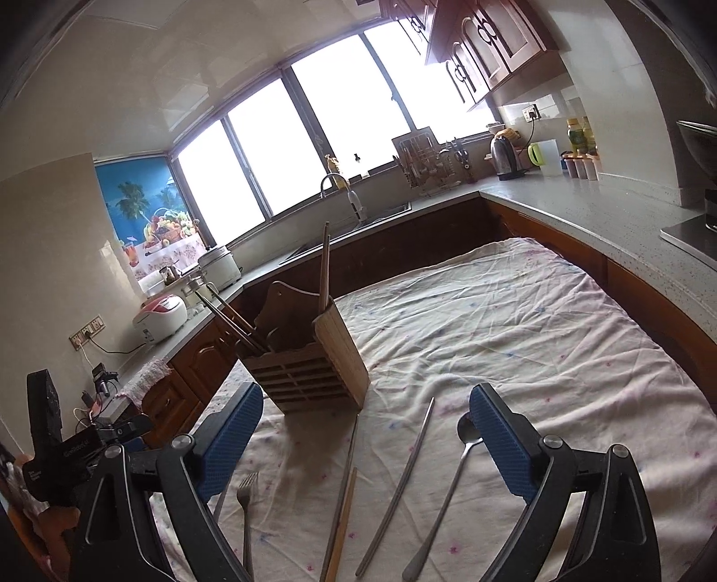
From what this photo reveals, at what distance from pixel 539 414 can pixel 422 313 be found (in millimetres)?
309

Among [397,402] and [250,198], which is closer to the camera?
[397,402]

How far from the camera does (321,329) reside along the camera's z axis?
1.036 ft

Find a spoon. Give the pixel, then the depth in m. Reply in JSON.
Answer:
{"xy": [453, 485], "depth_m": 0.205}

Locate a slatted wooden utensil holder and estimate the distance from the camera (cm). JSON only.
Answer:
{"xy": [309, 374], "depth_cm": 34.2}

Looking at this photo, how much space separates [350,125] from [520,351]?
2010 millimetres

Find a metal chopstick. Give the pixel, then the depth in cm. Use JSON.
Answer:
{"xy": [403, 484], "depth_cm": 22.8}

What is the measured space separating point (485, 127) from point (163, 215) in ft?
8.578

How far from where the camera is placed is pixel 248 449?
0.355 meters

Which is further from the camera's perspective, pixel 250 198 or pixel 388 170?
pixel 250 198

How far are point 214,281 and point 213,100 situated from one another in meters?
1.586

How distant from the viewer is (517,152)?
1186 mm

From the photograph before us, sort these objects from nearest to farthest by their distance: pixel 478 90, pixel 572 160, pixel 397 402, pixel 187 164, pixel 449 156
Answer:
pixel 397 402 → pixel 572 160 → pixel 478 90 → pixel 449 156 → pixel 187 164

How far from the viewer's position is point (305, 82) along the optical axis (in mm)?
1580

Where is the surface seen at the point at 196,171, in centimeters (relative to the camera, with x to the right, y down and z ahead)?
(-156.6, -126.1, 199.0)

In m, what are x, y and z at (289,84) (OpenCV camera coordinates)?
(-0.588, -1.742, 1.579)

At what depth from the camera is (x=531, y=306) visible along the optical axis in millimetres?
373

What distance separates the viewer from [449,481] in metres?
0.211

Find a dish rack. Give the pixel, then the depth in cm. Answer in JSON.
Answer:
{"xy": [421, 166], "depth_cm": 146.0}

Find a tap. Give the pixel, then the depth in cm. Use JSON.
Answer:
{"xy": [354, 202], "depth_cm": 166.3}

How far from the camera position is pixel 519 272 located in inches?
18.54

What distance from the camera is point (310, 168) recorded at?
6.294 ft
